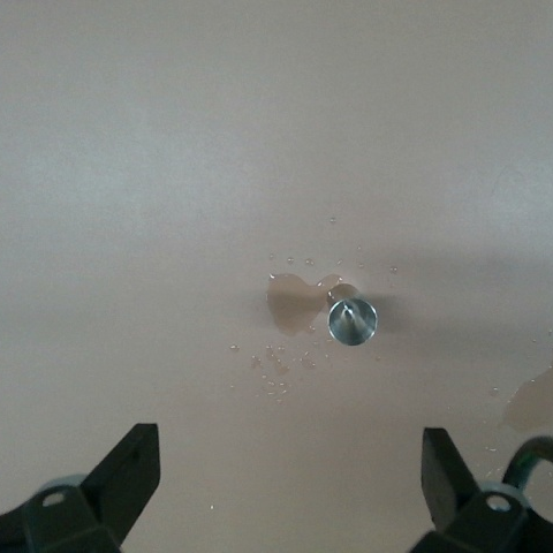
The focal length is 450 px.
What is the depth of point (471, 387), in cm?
57.3
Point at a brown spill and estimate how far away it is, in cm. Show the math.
Location: (296, 302)
Opposite edges: (267, 303), (326, 305)
Span in the image = sqrt((326 - 267)**2 + (305 - 303)**2) = 59 px
Real span ~ 7.2 cm
Depth = focal length * real span / span in the image = 450 * 7.2 / 59 = 54.9 cm
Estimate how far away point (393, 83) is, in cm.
51.5
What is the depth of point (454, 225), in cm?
54.2
